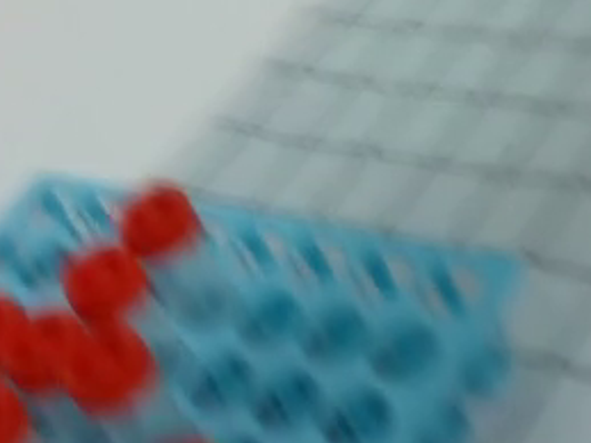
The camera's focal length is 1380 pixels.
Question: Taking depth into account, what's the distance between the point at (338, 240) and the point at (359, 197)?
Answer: About 0.108 m

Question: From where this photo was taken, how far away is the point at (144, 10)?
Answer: About 0.747 m

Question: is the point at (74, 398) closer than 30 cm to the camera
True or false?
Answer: False

